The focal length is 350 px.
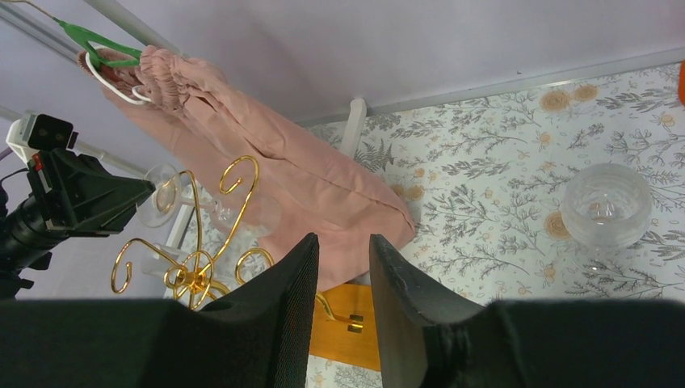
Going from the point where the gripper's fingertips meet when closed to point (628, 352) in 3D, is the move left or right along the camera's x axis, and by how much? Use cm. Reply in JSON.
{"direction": "right", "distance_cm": 2.6}

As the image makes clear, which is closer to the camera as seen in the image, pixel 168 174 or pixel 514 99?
pixel 168 174

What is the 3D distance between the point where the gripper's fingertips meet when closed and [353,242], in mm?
442

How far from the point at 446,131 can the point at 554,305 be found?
0.621 m

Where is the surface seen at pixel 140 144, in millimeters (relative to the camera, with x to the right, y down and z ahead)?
(-515, -135, 868)

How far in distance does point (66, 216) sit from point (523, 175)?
583 millimetres

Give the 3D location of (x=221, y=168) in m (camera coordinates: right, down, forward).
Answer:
(-0.245, -0.058, 0.689)

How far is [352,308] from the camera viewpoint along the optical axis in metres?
0.559

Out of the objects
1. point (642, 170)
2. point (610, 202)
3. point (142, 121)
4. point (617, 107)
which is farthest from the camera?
point (142, 121)

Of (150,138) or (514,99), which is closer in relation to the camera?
(514,99)

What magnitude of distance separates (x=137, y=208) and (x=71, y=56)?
607mm

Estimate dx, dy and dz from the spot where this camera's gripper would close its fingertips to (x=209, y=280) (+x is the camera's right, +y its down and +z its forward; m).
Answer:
(-0.125, 0.058, 0.173)

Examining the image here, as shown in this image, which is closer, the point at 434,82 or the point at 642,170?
the point at 642,170

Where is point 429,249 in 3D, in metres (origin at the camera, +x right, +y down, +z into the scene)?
(0.132, 0.081, 0.551)

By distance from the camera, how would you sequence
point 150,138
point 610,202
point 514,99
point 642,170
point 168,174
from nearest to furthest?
point 610,202 < point 168,174 < point 642,170 < point 514,99 < point 150,138

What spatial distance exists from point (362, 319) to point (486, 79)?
459 mm

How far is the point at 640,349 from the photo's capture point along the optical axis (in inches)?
1.20

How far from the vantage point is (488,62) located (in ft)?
1.887

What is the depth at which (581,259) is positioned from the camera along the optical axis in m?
0.439

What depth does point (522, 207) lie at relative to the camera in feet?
1.643

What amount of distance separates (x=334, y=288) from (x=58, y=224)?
1.260 ft

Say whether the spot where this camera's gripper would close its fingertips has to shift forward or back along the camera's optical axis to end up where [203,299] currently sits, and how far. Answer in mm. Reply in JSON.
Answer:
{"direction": "forward", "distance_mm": 171}

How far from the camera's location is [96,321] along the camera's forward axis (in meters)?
0.032

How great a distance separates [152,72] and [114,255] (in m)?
0.663

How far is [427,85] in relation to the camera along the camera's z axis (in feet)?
2.153

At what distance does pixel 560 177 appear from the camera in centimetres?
48.9

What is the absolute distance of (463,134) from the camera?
0.598 m
